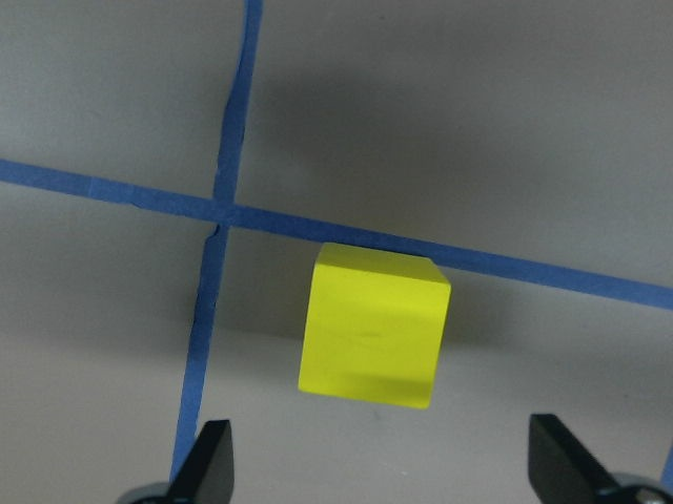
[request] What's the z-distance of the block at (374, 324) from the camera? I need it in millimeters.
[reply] 165 millimeters
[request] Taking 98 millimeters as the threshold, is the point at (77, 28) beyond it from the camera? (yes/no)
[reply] yes
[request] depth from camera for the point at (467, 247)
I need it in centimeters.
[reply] 21.4 centimeters
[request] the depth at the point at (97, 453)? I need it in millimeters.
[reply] 232 millimeters
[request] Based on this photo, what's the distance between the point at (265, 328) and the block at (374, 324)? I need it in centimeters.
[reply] 7.3 centimeters
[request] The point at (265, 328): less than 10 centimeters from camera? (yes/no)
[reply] no
